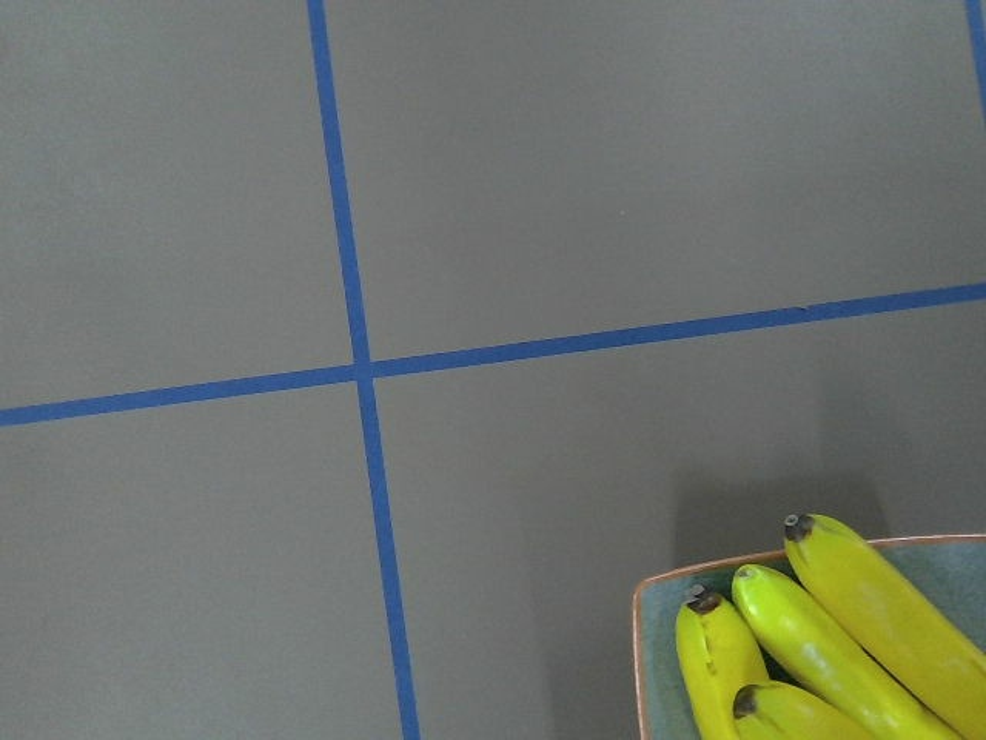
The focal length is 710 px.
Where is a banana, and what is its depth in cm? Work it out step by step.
Pixel: (854, 581)
Edge pixels: (866, 649), (920, 592)
Size in the image = sqrt((920 - 866)^2 + (649 - 592)^2) = 79 px
Real size ≈ 3.7 cm
Depth = focal length * real size / size in the image = 710 * 3.7 / 79 = 33.3 cm
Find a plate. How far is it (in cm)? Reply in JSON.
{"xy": [943, 563], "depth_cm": 37.1}
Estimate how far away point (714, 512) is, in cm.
42.9
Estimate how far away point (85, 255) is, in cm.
43.5
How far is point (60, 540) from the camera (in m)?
0.430
